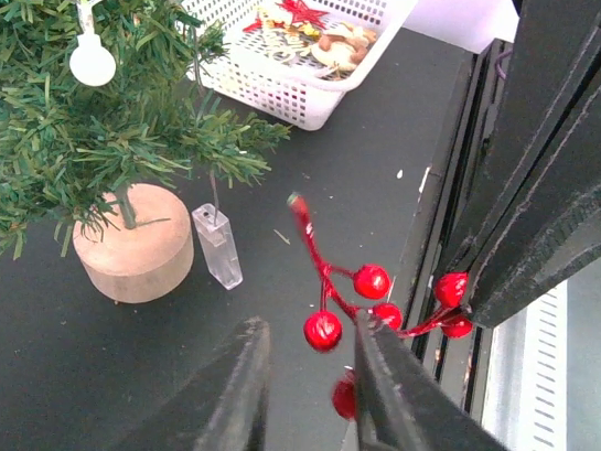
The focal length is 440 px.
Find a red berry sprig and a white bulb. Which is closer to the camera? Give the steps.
Red berry sprig: at (372, 280), depth ≈ 9.9 cm
White bulb: at (93, 64), depth ≈ 15.8 cm
Compare the depths: 9.9 < 15.8
Closer to the camera: red berry sprig
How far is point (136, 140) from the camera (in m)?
0.174
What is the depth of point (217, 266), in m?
0.375
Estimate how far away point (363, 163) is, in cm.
52.3
